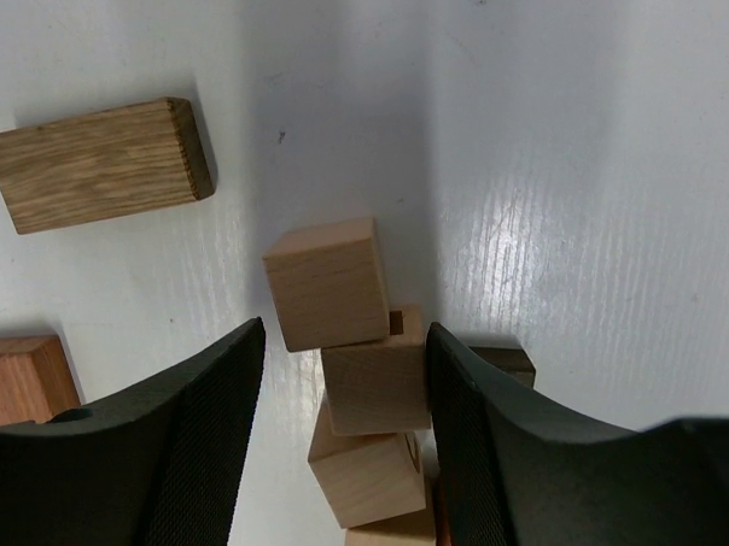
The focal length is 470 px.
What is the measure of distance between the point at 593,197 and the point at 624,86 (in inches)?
1.26

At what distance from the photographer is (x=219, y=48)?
135mm

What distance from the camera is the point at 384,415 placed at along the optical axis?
5.43 inches

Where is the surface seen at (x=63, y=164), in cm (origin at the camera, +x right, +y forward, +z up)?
(-8.6, 13.4, 3.1)

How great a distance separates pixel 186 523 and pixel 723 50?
0.176m

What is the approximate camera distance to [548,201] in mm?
145

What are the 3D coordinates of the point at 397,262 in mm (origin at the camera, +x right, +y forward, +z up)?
(11, 154, 3)

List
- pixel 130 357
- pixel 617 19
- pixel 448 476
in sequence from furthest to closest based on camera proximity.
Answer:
pixel 130 357 → pixel 617 19 → pixel 448 476

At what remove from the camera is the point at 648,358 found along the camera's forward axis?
0.160 metres

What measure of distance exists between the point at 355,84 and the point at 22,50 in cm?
9.9

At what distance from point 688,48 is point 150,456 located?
16.3 centimetres

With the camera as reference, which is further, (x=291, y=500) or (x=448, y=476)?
(x=291, y=500)

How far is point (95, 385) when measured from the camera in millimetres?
174

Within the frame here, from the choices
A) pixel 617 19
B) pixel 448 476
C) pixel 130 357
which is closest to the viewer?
pixel 448 476

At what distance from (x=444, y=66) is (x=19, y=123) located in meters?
0.131

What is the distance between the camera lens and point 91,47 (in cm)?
13.7

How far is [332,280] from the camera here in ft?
0.412

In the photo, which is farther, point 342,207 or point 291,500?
point 291,500

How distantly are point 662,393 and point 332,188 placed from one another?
13.4 centimetres

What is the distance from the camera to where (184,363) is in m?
0.105

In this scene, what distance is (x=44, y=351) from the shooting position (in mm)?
161

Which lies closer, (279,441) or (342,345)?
(342,345)

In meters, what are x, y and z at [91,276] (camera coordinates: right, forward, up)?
(-0.094, 0.160, -0.001)
